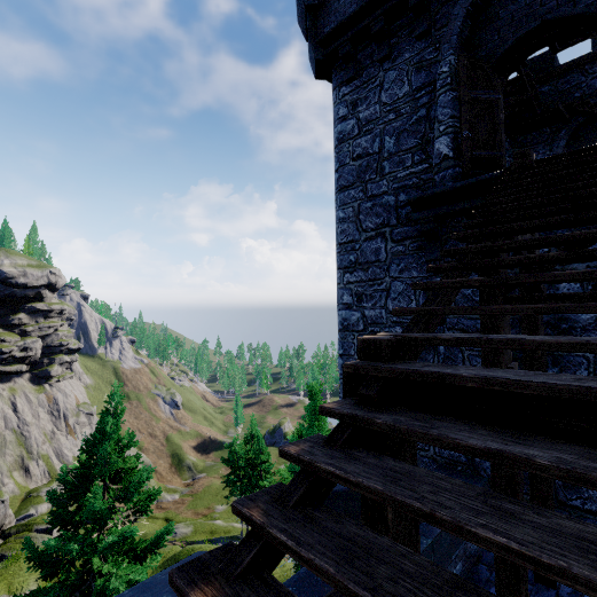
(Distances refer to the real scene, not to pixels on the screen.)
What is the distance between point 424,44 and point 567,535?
369 inches

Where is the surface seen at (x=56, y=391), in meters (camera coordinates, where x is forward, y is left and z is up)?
(73.12, 48.07, -18.37)

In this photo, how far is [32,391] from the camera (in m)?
69.2

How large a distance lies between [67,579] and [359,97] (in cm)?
1654

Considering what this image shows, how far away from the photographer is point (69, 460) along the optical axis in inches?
2623

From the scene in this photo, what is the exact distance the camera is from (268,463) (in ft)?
146

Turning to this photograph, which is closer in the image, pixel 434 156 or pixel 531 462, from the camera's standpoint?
pixel 531 462

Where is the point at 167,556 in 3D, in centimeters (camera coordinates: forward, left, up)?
(2559, 901, -1778)

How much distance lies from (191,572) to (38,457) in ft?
260

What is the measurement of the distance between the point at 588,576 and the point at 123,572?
556 inches

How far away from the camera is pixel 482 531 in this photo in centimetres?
131

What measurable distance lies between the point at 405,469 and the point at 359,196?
8.18m

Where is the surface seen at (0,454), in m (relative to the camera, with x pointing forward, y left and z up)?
(58.31, 47.15, -24.60)

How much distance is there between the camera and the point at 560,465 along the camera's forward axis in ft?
4.67

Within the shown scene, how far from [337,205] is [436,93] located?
3.37m

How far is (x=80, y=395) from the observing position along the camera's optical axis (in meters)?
79.7

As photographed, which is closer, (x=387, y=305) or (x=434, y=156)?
(x=434, y=156)

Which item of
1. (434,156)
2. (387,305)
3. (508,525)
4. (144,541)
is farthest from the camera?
(144,541)

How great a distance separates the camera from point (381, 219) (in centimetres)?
870

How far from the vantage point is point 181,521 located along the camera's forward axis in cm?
6047

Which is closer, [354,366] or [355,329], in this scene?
[354,366]

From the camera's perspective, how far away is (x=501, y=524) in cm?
135

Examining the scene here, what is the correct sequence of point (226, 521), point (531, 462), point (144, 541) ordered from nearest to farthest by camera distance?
point (531, 462), point (144, 541), point (226, 521)
